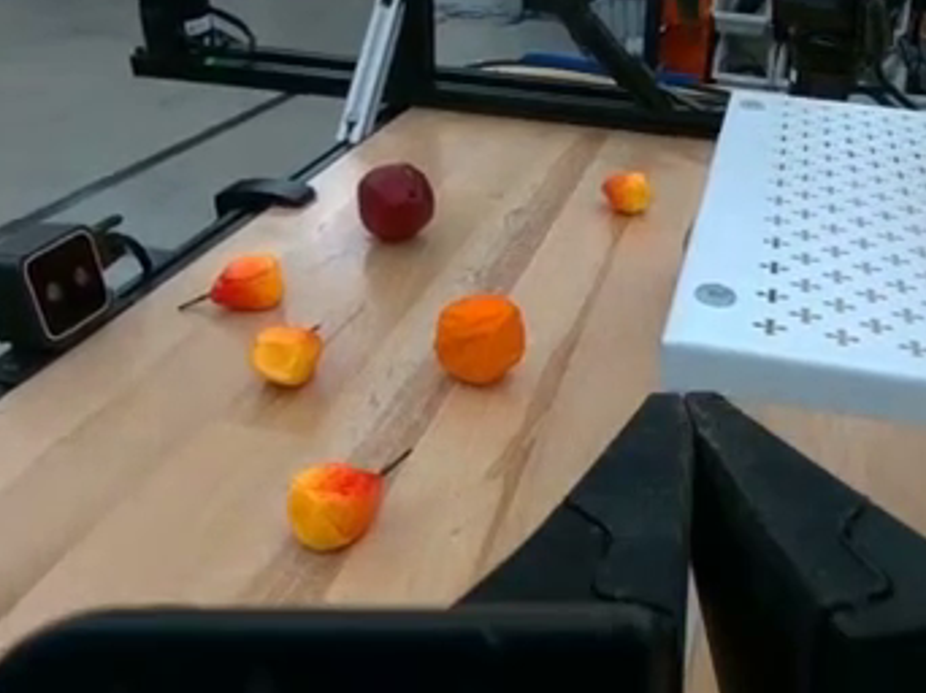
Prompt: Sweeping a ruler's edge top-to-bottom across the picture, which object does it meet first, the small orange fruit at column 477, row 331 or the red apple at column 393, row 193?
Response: the red apple

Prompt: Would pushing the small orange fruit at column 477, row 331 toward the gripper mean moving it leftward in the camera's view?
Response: no

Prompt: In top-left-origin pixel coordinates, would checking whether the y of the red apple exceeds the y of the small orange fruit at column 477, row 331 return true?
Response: no

